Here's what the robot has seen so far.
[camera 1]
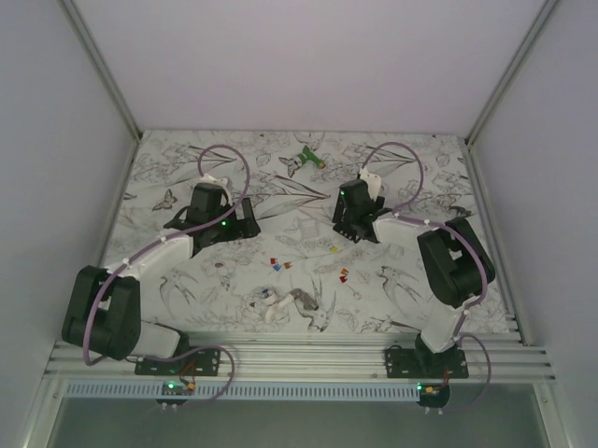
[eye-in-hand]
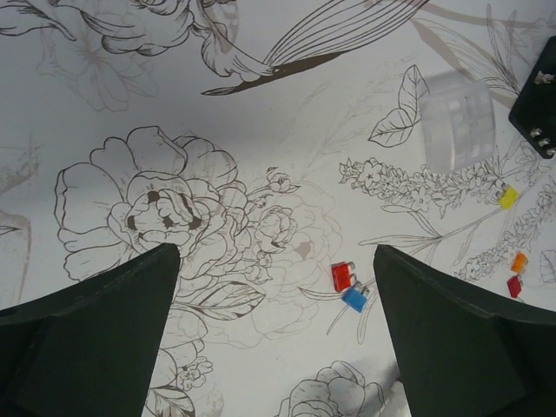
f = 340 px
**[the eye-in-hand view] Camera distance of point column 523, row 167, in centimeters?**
30.9 centimeters, roughly.

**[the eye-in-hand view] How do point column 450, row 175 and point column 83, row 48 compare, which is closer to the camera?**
Pretty sure it's point column 83, row 48.

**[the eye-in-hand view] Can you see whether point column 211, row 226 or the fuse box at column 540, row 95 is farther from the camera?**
The fuse box at column 540, row 95 is deeper.

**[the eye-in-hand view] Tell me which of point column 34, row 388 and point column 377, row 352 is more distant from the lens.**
Point column 377, row 352 lies farther out.

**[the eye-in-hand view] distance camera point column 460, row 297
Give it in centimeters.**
Depth: 8.5 centimeters.

